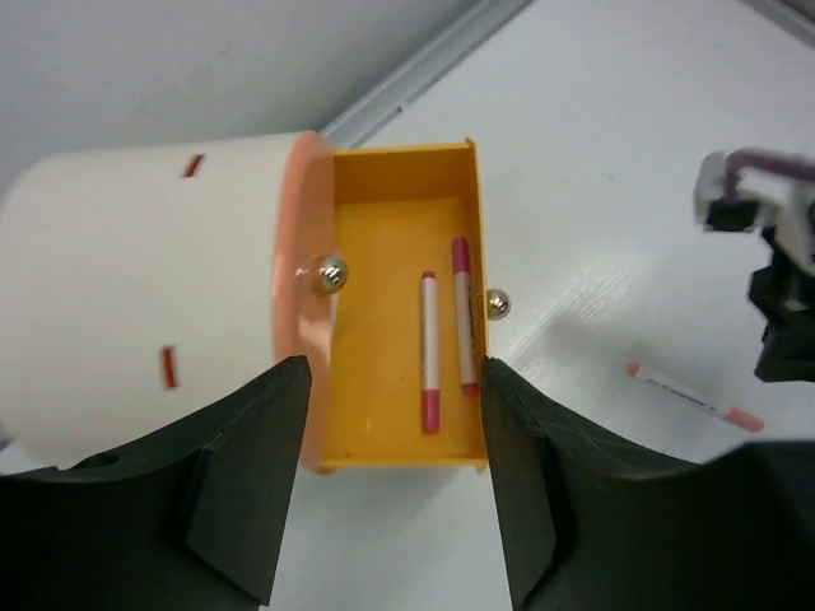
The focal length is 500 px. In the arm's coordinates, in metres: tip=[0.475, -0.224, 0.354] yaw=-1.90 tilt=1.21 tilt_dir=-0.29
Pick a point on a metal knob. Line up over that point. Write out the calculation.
Metal knob: pixel (329, 267)
Going straight down, the gripper lands at: (433, 434)
Error right in the image: about -0.051 m
Error up in the image: about 0.083 m
Image right, in the arm's axes = (cos(yaw), sin(yaw)) = (cos(-1.90), sin(-1.90)) = (-0.323, -0.946)
Image up, in the arm's axes = (-sin(yaw), cos(yaw)) = (0.946, -0.323)
Move = error right * image right + error up * image up = -0.051 * (-0.323, -0.946) + 0.083 * (0.946, -0.323) = (0.095, 0.021) m
New position = tip + move = (0.475, -0.224) + (0.095, 0.021) = (0.570, -0.203) m
Distance to move = sqrt(0.095^2 + 0.021^2) = 0.097 m
Lined up already (within 0.02 m)? 0.097 >= 0.02, so no
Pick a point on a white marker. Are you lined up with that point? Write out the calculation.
White marker: pixel (736, 416)
Going straight down, the gripper lands at: (433, 434)
Error right in the image: about 0.269 m
Error up in the image: about 0.019 m
Image right, in the arm's axes = (cos(yaw), sin(yaw)) = (cos(-1.90), sin(-1.90)) = (-0.323, -0.946)
Image up, in the arm's axes = (-sin(yaw), cos(yaw)) = (0.946, -0.323)
Move = error right * image right + error up * image up = 0.269 * (-0.323, -0.946) + 0.019 * (0.946, -0.323) = (-0.069, -0.261) m
New position = tip + move = (0.475, -0.224) + (-0.069, -0.261) = (0.406, -0.485) m
Distance to move = sqrt((-0.069)^2 + (-0.261)^2) = 0.270 m
Lined up (within 0.02 m)? 0.270 >= 0.02, so no
